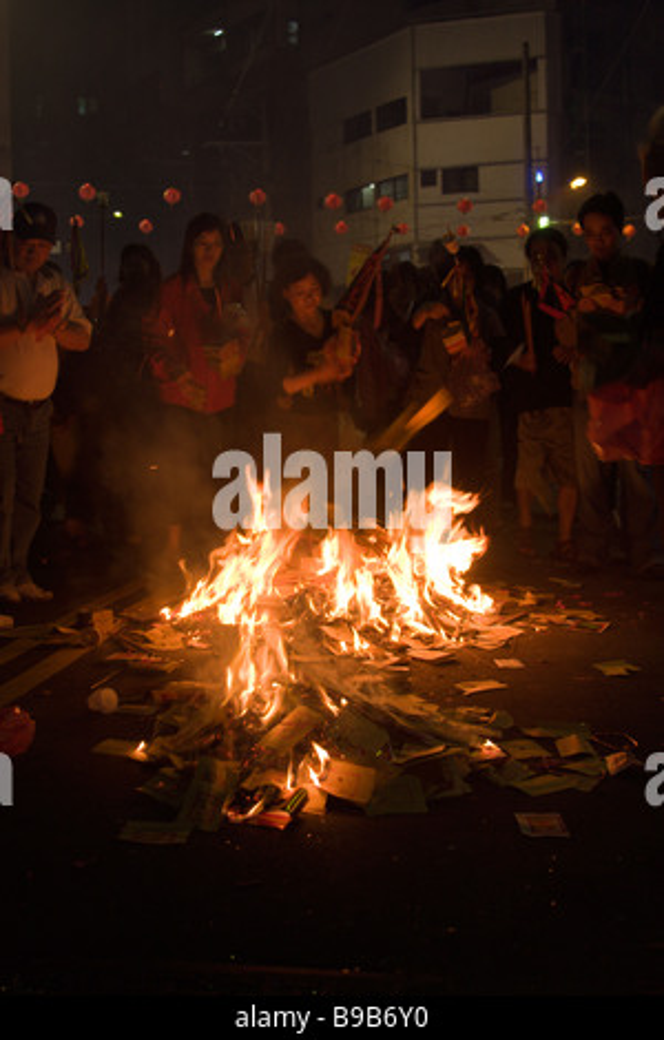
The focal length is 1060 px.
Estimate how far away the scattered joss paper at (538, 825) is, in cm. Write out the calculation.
Endpoints: (517, 825), (566, 825)
Actual size ≈ 16.3 cm
Apparent size = 566 - 517 = 49 px
Distance = focal length · actual size / apparent size = 1060 · 16.3 / 49 = 352.6 cm
